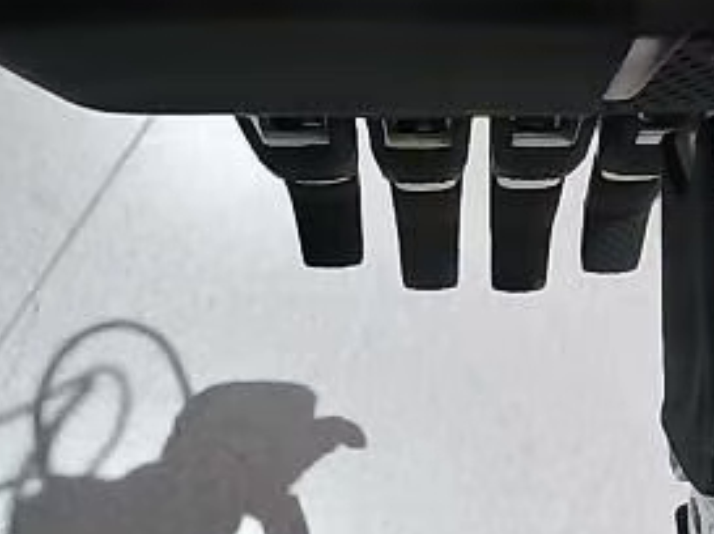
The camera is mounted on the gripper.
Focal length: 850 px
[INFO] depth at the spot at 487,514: 60.1 centimeters
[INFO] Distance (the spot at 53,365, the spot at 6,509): 9.3 centimeters
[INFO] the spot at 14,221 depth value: 61.3 centimeters
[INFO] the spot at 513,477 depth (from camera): 61.5 centimeters
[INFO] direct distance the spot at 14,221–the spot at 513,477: 38.8 centimeters
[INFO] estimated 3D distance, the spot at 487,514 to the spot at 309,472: 13.3 centimeters
